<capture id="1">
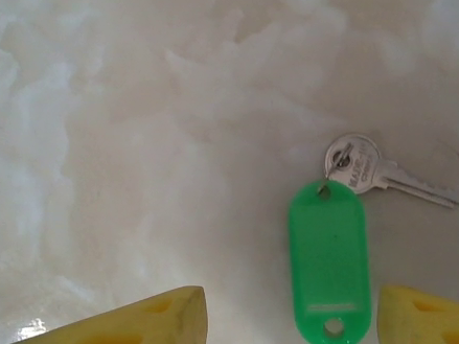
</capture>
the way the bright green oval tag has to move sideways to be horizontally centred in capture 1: left.
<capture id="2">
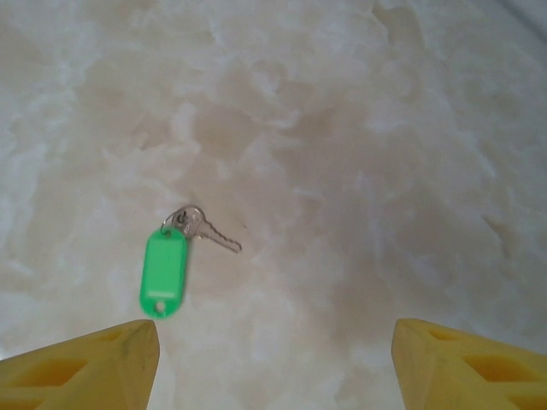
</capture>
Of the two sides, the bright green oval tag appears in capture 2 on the left.
